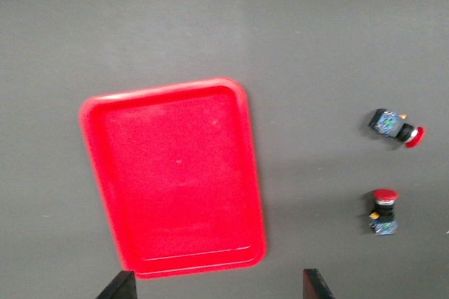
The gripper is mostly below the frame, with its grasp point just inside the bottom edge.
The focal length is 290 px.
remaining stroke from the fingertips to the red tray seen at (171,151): 335 mm
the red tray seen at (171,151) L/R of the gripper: left
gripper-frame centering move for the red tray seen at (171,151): left 105 mm, up 82 mm
